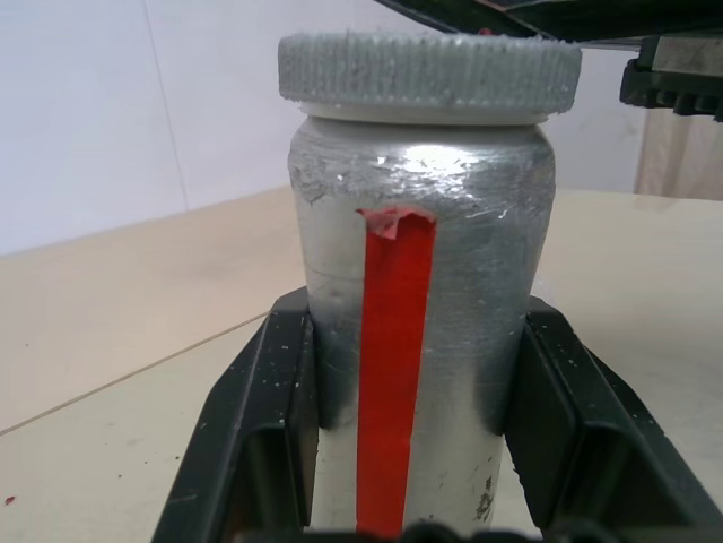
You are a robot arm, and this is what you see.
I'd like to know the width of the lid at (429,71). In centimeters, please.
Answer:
1 cm
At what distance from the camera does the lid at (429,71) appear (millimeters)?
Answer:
56 mm
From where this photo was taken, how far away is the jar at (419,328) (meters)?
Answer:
0.06 m
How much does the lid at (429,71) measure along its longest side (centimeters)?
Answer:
4 cm
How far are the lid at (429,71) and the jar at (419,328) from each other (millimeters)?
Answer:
34 mm
